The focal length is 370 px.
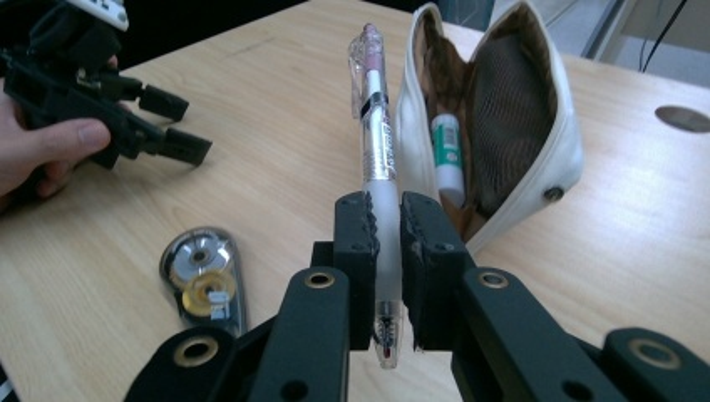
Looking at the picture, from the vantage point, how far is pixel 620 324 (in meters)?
0.212

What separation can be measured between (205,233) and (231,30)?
0.402 meters

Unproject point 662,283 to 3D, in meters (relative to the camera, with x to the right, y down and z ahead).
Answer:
(0.196, 0.053, 0.230)

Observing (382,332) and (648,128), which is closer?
(382,332)

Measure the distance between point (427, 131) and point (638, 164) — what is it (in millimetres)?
241

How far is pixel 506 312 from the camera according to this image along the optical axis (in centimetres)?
6.0

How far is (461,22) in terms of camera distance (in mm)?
1644

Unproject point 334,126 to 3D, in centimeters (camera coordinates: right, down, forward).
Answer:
(-2.0, -7.3, 35.7)

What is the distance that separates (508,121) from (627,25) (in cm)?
152.2

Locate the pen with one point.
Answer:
(374,151)

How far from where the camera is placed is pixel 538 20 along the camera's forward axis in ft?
0.798

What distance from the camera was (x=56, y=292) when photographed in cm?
23.3

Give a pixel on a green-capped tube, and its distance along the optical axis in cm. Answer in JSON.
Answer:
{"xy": [447, 151], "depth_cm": 28.8}

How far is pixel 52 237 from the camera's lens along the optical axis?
0.870ft

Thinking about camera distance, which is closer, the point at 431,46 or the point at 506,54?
the point at 506,54

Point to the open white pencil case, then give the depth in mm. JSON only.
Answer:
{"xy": [535, 158], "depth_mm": 193}

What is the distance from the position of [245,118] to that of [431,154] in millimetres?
243

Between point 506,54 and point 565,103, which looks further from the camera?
point 506,54

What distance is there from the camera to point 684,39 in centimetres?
121.2

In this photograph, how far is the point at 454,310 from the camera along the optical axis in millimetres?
75
